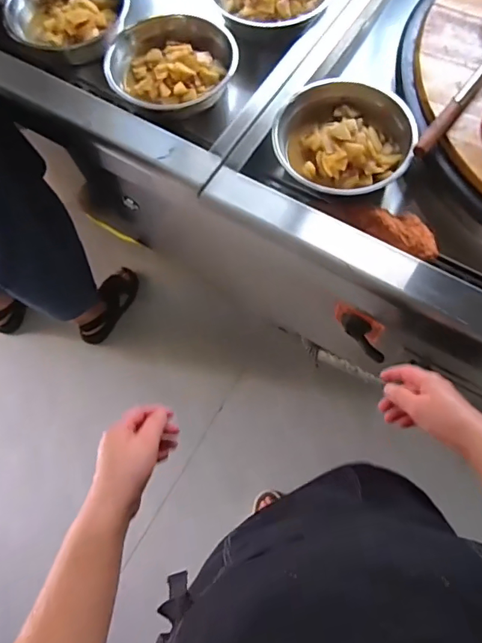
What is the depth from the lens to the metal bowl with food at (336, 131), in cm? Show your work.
Opposite edges: (270, 135), (419, 135)
Actual size across the line of sight ≈ 25.6 cm
Size in the image = 419 - 270 = 149 px
Focal length ≈ 470 px
Distance from the camera = focal length * actual size / size in the image = 470 * 25.6 / 149 = 80.8 cm
